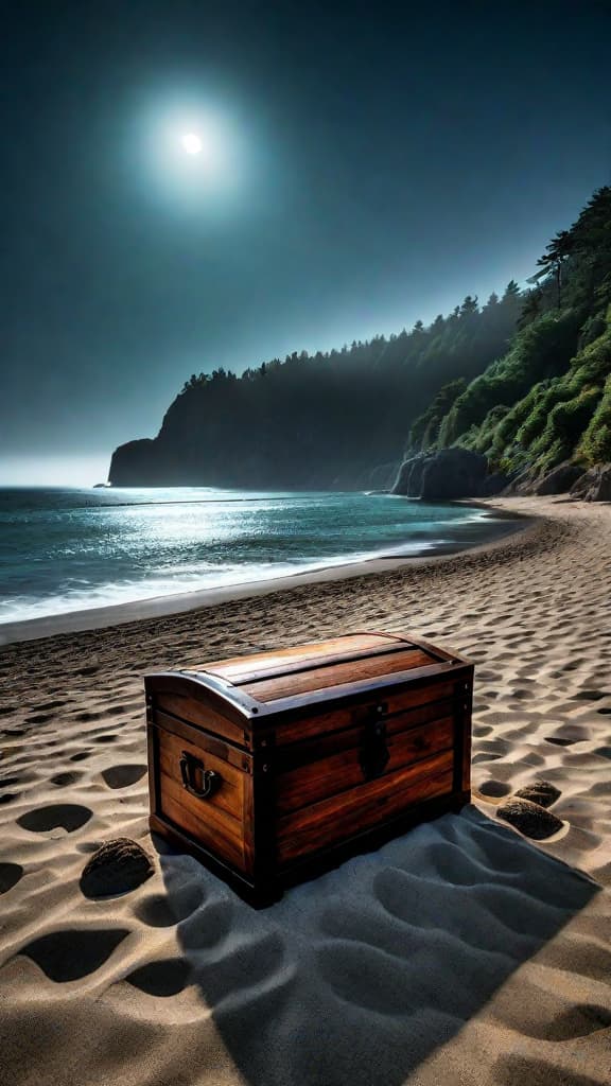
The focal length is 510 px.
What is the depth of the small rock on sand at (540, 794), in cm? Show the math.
Edge pixels: (519, 789), (554, 803)
Actual size: about 21.3 cm
Apparent size = sqrt((554 - 519)^2 + (803 - 789)^2) = 38 px
Depth = focal length * actual size / apparent size = 510 * 21.3 / 38 = 285.9 cm
